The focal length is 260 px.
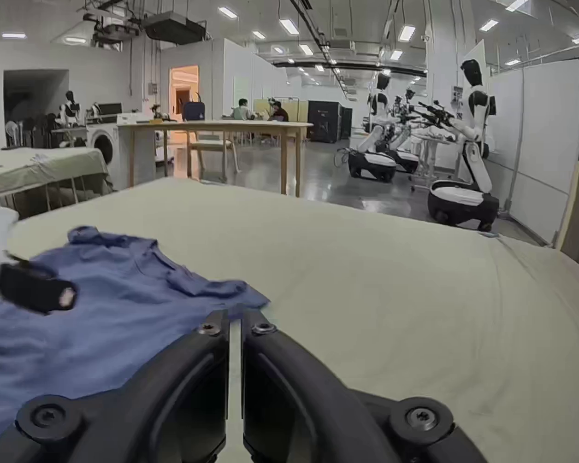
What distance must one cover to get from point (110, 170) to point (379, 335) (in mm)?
2876

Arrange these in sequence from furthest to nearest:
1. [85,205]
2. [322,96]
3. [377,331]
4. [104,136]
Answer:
[322,96] → [104,136] → [85,205] → [377,331]

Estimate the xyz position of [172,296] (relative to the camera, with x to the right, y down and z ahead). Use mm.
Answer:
(-213, 127, 448)

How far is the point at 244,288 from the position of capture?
0.485 meters

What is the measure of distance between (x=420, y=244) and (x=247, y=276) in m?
0.553

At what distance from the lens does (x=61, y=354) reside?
263 millimetres

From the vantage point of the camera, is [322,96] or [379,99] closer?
[379,99]

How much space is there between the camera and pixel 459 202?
81.08 inches

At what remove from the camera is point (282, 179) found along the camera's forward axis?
6.431 ft

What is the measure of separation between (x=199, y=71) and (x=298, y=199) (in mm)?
7176

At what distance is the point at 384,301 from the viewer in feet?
1.665

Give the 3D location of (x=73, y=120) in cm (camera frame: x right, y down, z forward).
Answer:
(-468.9, -240.0, 400.6)

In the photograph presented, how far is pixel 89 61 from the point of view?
15.265ft

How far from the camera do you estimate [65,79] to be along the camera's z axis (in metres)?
4.253

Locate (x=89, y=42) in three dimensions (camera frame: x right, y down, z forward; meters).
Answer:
(-5.407, -5.302, 4.440)

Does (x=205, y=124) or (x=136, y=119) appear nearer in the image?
(x=205, y=124)

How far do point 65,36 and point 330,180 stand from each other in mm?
7704

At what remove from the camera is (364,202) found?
278.1 centimetres

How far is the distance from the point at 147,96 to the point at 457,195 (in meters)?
8.009

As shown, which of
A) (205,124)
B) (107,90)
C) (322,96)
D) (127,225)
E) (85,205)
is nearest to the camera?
(127,225)

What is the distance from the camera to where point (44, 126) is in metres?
4.161

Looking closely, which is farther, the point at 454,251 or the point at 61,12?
the point at 61,12

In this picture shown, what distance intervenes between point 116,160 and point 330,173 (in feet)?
10.126
